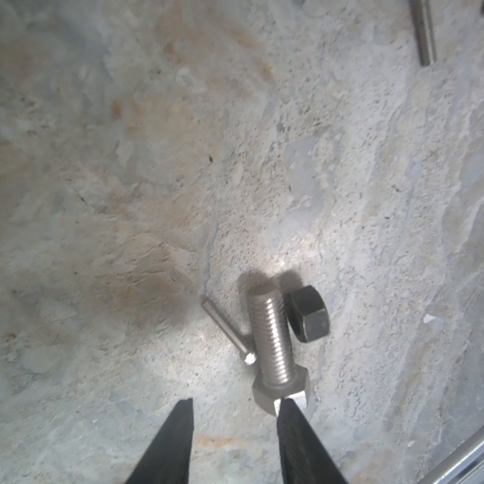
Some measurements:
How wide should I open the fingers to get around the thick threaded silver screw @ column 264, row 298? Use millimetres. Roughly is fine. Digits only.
15
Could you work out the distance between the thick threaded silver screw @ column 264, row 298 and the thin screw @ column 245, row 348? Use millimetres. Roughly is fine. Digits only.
27
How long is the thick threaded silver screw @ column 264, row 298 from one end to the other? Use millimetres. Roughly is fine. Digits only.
44
